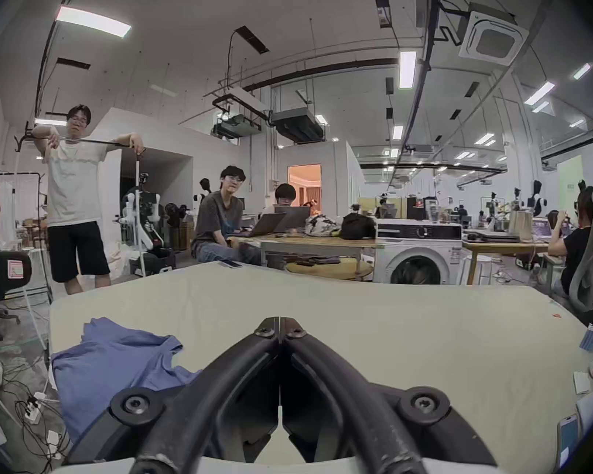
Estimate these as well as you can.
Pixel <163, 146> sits 3.73 meters from the camera.
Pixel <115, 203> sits 2.78 meters from the camera.
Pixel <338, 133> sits 7.84 meters from the camera.
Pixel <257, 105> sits 4.08 meters from the camera.
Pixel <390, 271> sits 1.26 meters from the camera.
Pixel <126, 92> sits 3.93 meters from the camera.
